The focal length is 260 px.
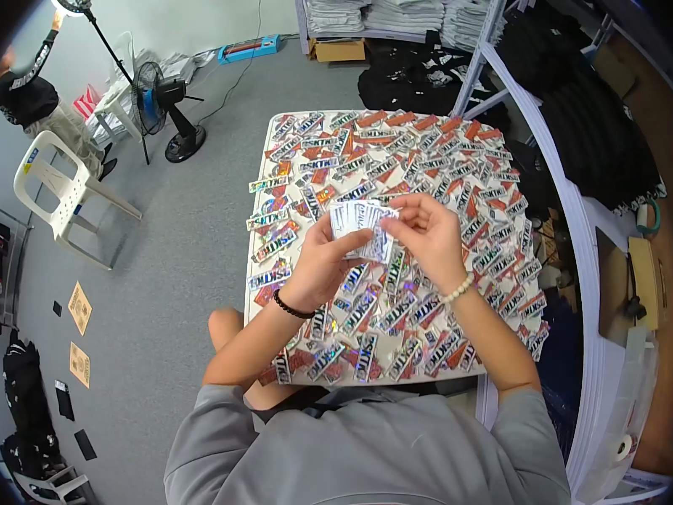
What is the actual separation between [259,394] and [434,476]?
1.370 ft

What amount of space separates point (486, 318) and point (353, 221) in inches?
7.99

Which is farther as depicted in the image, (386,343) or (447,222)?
(386,343)

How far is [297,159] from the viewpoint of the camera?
51.8 centimetres

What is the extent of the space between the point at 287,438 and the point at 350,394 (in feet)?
0.899

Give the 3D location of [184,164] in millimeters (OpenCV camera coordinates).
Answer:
(-825, -486, 1170)

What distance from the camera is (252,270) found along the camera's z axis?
451 millimetres

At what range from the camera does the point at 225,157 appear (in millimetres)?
1150

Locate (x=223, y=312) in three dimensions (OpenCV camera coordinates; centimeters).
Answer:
(-23.1, 12.1, 48.3)

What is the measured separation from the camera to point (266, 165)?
0.517 m

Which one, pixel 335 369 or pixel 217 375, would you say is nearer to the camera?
pixel 217 375

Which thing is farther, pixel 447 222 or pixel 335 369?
pixel 335 369

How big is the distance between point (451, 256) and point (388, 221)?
8.3cm

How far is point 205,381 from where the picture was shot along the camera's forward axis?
0.300 m

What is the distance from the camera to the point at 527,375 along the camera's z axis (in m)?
0.247

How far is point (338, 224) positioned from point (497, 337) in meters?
0.248

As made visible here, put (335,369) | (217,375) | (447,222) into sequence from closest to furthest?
(447,222) < (217,375) < (335,369)

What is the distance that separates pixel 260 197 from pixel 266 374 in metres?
0.335

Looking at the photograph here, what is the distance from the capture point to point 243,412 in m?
0.270

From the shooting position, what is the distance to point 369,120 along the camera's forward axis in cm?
54.6

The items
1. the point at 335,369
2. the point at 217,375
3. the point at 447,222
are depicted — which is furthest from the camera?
the point at 335,369

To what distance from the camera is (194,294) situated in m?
0.961

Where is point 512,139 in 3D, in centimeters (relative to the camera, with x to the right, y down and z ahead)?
(89.8, -59.6, 100.9)
